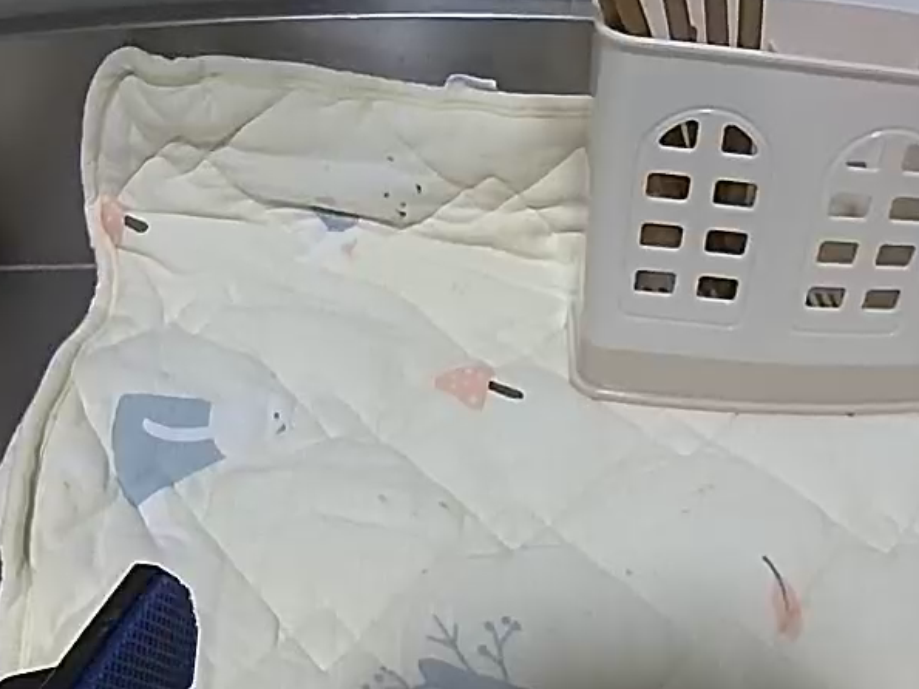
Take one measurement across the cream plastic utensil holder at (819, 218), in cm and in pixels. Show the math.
True span ≈ 15.4 cm
Edge pixels: (824, 411), (853, 7)
Span in the image = √((853 - 824)² + (411 - 7)²) = 405 px
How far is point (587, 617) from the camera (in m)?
0.275
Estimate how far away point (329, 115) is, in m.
0.369
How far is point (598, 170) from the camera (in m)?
0.311
